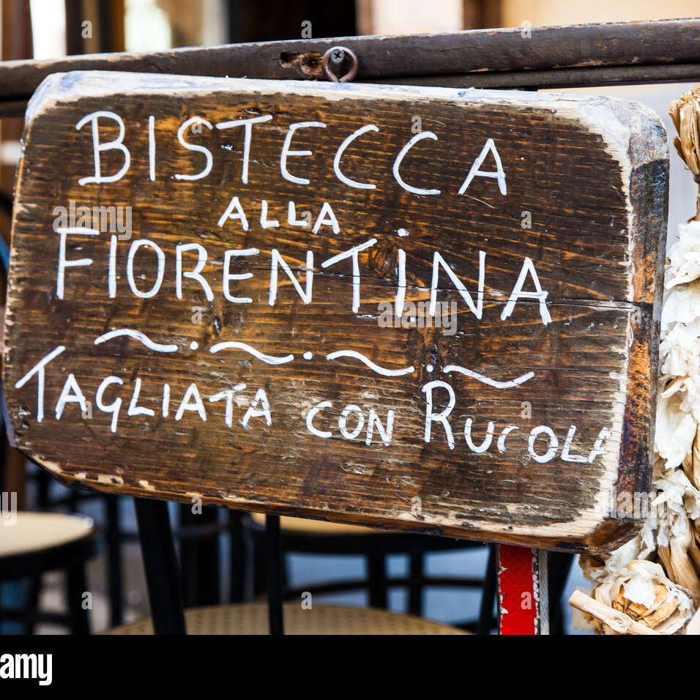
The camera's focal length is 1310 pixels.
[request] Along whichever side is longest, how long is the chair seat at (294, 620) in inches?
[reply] Roughly 13.1 inches
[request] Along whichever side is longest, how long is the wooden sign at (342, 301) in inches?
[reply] Roughly 16.0 inches
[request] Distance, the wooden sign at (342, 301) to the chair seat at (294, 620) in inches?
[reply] Roughly 19.3 inches
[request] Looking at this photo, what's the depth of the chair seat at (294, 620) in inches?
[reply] Roughly 48.1 inches
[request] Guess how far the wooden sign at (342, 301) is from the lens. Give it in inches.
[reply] Roughly 32.5 inches
